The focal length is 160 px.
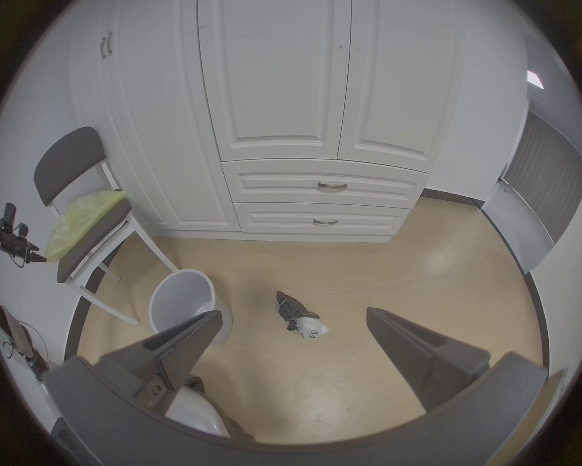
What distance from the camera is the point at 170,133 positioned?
0.396 metres

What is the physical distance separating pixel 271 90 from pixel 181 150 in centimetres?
37.2

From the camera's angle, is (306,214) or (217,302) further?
(306,214)

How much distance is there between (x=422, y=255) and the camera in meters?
0.749

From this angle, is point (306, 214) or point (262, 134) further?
point (306, 214)

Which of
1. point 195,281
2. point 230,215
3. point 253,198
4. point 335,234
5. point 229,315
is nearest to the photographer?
point 195,281

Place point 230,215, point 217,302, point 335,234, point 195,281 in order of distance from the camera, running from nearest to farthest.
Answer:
point 217,302, point 195,281, point 230,215, point 335,234

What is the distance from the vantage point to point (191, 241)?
0.831 m

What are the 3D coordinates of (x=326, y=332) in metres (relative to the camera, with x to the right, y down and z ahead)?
(0.138, 0.377, 0.528)

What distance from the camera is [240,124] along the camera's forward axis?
0.402 metres

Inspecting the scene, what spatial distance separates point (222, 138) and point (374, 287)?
0.849 m

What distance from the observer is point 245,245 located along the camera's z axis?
2.671 ft

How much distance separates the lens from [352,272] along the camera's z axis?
27.67 inches

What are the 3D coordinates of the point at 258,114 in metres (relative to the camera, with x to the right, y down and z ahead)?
(-0.093, -0.346, 0.382)

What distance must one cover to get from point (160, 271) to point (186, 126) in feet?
2.403

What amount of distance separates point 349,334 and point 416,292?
406mm

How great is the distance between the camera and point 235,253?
0.781 meters

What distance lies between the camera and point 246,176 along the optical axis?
1.763 feet

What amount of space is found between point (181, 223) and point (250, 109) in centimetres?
68.1

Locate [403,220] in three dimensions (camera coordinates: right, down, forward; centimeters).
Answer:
(55.2, -6.8, 66.3)

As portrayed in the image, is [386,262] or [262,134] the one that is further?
[386,262]

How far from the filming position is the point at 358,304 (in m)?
0.599

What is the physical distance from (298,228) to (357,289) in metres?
0.390
